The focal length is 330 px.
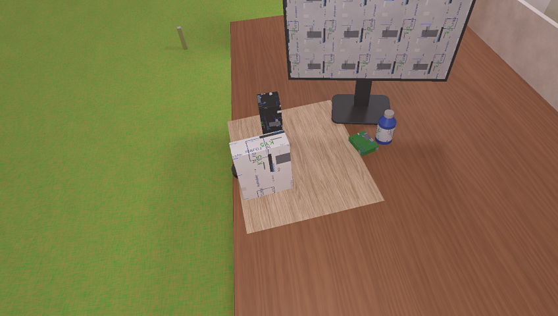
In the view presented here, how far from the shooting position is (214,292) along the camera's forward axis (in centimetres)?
148.6

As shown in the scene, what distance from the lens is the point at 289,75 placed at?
1.18m

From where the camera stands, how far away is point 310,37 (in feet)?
3.48

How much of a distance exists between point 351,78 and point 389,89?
0.855 ft

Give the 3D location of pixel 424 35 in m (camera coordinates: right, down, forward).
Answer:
(0.449, -0.378, 1.005)

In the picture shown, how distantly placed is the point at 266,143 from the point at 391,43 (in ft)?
1.74

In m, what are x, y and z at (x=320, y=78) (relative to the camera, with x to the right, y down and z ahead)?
(0.148, -0.286, 1.174)

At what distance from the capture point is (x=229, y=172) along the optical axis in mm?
1955

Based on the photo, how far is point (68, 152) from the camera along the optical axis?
7.170 ft

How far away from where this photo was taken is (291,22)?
3.384 ft

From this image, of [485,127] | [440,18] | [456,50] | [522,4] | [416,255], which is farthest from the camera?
[522,4]

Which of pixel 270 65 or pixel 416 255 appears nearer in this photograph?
pixel 416 255

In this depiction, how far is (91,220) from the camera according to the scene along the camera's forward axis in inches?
70.98

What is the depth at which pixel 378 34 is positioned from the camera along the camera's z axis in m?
1.02

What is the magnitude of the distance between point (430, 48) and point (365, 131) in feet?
1.08

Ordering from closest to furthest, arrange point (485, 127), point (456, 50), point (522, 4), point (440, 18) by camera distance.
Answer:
point (440, 18)
point (456, 50)
point (485, 127)
point (522, 4)

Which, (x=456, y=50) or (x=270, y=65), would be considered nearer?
(x=456, y=50)

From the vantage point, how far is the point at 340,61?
43.75 inches

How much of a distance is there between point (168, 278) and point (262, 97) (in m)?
1.03

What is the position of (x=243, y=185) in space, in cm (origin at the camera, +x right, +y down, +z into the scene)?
(-10.4, 8.1, 96.7)

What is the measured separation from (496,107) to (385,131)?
0.48m

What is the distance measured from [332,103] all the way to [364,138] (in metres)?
0.23

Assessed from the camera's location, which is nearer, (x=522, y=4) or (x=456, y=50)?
(x=456, y=50)
